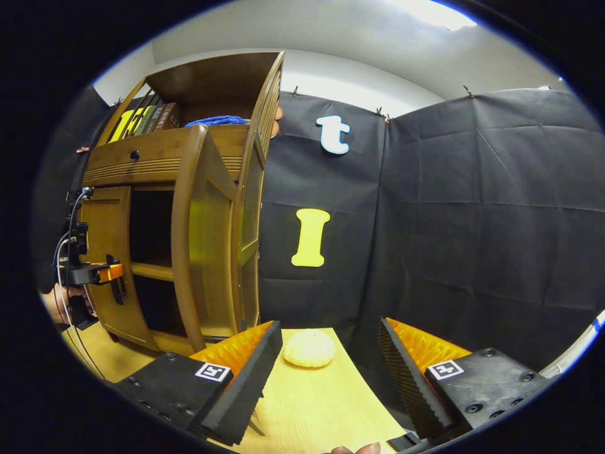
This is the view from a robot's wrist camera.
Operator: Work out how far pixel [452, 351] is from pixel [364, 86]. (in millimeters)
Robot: 1714 millimeters.
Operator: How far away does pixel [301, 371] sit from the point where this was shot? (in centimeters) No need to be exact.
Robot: 51 centimeters.
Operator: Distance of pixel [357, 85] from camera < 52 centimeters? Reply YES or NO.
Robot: NO.
